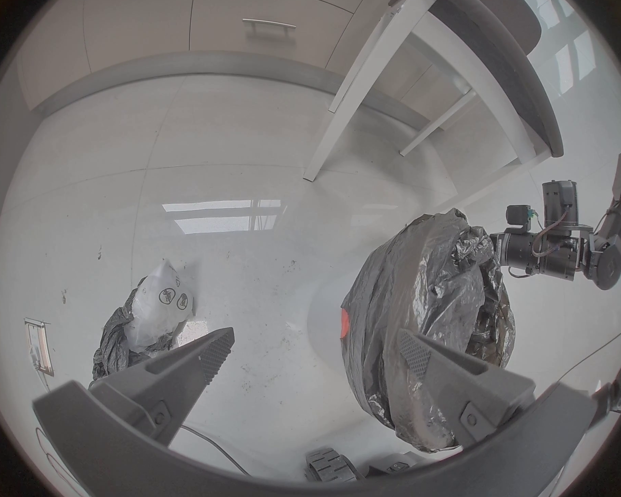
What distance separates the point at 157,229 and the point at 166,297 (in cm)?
15.3

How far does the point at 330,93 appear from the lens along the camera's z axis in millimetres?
589

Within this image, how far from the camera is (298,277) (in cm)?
33.5

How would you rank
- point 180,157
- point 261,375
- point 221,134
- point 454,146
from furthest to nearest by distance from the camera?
point 454,146 > point 221,134 > point 180,157 > point 261,375

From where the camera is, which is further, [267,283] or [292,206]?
[292,206]

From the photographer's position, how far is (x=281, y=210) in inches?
14.29

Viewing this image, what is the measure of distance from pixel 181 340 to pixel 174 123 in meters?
0.50

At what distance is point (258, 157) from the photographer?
1.246ft

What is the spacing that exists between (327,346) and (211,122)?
598mm

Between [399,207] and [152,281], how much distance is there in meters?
0.61

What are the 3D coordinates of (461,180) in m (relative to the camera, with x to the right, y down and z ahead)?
(0.826, -0.372, 0.734)

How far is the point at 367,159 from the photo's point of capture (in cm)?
52.6

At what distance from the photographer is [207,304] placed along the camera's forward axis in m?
0.26

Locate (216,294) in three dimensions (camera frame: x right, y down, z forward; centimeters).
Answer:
(-16.1, 7.9, 27.4)

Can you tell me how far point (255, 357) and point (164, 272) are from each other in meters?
0.20

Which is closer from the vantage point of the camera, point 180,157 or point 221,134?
point 180,157

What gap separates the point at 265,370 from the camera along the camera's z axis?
263 mm

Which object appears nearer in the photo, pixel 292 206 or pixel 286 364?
pixel 286 364

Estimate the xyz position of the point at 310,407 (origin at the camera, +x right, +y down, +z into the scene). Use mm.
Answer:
(-2, 302, 264)

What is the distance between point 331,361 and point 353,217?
327mm

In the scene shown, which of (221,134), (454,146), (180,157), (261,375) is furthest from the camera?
(454,146)

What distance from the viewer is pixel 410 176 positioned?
1.975 ft

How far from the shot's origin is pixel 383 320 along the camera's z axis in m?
0.10
